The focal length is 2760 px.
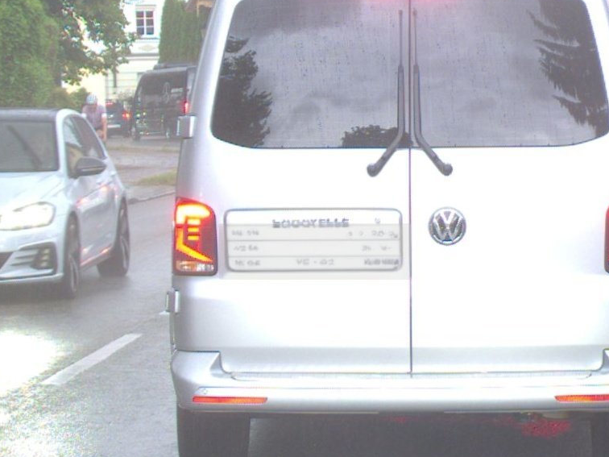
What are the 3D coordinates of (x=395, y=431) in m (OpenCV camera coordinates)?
(0.32, 0.72, 9.84)

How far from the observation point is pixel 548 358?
9.82 metres

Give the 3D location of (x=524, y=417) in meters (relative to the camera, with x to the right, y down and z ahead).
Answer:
(0.78, 0.66, 9.78)

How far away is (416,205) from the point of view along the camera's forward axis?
9.91 m

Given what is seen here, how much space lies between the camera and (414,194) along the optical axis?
9841mm

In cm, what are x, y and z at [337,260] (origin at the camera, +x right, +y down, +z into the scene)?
(12, 11, 992)

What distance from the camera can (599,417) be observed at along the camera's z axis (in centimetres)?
977

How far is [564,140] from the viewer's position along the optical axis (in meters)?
9.84

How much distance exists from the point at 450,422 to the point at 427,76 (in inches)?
48.2

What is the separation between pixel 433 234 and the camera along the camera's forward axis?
9858 mm

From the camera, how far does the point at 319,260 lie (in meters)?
9.93

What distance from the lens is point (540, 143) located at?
387 inches

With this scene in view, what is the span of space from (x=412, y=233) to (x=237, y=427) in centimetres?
94

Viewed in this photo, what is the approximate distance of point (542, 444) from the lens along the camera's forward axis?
9771 millimetres

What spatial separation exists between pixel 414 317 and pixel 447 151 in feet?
1.97
